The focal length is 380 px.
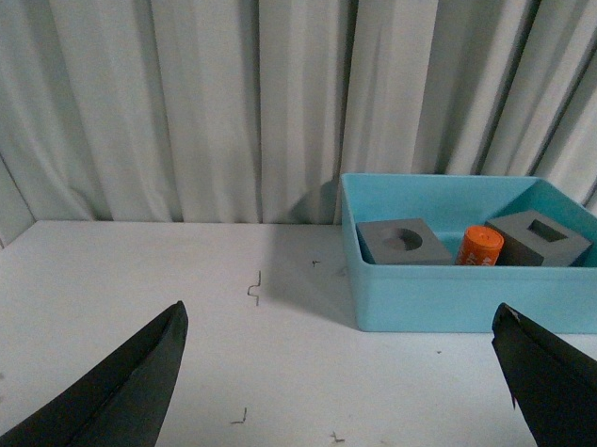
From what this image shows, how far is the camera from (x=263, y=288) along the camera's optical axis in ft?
1.659

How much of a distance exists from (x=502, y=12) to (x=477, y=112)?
0.126m

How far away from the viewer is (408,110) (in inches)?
20.90

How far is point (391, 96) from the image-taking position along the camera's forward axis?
1.688ft

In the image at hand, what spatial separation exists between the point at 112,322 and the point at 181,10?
388mm

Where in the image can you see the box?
(449, 298)

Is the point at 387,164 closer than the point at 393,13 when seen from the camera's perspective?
No

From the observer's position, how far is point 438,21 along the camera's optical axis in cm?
48.7

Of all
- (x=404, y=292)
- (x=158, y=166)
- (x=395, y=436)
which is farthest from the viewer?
(x=158, y=166)

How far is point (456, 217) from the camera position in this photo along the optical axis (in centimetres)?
61.6

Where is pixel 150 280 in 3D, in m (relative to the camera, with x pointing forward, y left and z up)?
(0.517, 0.205, -0.079)

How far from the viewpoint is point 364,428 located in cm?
34.1

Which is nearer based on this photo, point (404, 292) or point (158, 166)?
point (404, 292)

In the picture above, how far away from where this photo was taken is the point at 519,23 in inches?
19.27

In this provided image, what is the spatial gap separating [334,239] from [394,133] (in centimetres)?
18.7

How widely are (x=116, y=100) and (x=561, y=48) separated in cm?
59.7

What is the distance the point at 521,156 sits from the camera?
575mm

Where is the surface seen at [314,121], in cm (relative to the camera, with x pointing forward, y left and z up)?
(54.3, -2.4, 14.6)
